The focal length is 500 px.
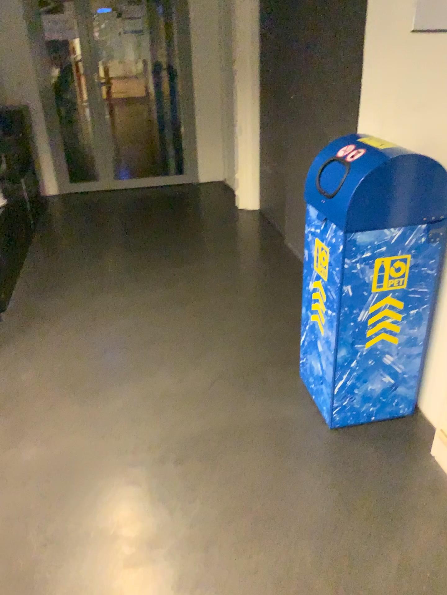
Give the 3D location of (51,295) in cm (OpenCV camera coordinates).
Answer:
(-109, 3, 316)

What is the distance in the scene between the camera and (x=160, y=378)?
2359 mm

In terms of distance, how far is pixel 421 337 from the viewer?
1.86 m

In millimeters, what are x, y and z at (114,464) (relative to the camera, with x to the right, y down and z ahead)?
(-410, 658, 1871)

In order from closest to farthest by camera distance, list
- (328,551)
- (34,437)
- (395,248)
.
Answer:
(328,551) < (395,248) < (34,437)

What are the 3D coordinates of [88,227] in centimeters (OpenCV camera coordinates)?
(-116, -55, 430)

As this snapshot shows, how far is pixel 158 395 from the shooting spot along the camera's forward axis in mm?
2248

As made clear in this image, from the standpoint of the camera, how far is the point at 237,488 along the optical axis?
176 centimetres

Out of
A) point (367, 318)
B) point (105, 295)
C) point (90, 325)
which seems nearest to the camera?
point (367, 318)

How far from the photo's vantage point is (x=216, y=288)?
318cm

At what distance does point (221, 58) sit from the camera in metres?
4.63

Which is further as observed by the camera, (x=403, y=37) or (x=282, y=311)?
(x=282, y=311)

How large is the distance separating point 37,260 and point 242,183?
1.88 m

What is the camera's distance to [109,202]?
4965mm

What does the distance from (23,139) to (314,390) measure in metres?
3.56

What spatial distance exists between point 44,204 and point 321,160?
3778 millimetres

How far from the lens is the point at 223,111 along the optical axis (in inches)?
187

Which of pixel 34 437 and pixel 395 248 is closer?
pixel 395 248

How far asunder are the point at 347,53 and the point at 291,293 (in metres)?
1.35

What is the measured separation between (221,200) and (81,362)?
110 inches

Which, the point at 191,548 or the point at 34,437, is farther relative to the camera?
the point at 34,437

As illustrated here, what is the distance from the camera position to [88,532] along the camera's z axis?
1621mm

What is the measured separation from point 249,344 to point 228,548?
1.17 m
